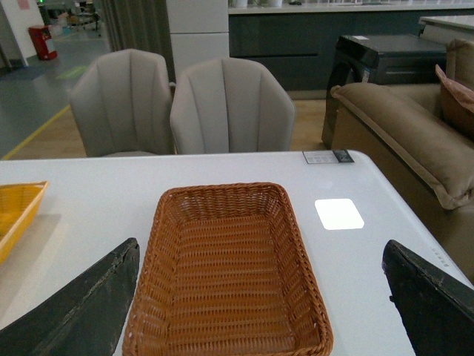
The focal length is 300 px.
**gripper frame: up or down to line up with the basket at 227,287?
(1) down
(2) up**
1

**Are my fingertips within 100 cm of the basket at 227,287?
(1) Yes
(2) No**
1

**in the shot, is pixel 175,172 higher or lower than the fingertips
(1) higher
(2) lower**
1

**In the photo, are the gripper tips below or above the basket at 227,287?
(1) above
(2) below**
1

